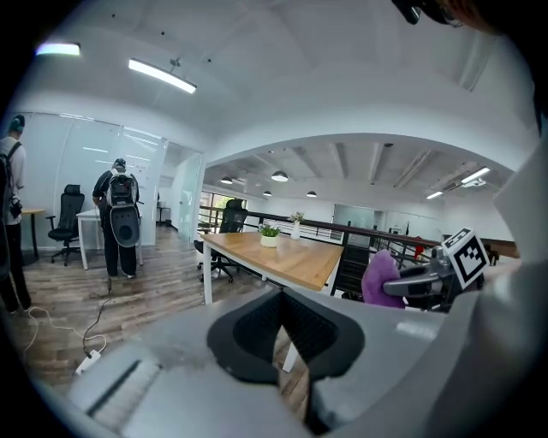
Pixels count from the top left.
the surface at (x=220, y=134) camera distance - 2.872 m
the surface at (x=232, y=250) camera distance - 0.773 m
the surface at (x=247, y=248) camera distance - 0.851 m
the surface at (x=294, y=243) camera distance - 1.192 m
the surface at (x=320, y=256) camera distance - 0.873 m
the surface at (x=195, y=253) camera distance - 2.374 m
